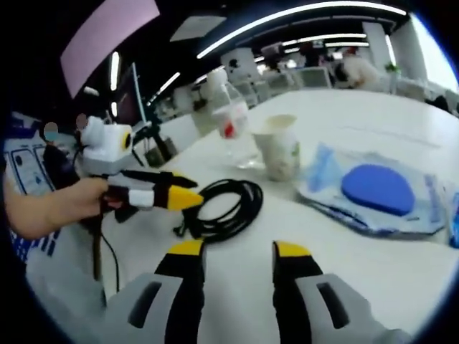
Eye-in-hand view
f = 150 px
- will need to grip the bottle at pixel (228, 107), how wide is it
- 5.1 centimeters.
- So how far away from us is the bottle at pixel (228, 107) in this picture?
- 21.4 centimeters.
